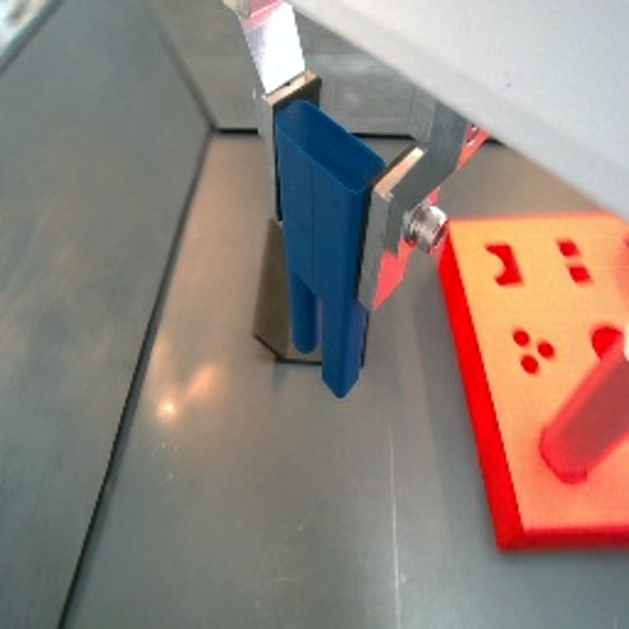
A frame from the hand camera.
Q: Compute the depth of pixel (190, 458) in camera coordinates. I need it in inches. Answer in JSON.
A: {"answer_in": 14}
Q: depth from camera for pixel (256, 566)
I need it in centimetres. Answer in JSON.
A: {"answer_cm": 30}
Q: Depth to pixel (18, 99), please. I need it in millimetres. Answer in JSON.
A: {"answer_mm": 379}
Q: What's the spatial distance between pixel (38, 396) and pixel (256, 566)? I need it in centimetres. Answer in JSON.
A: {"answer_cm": 21}
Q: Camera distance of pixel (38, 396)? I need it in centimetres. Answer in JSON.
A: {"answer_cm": 31}
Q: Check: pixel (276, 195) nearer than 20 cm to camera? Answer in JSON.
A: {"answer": true}
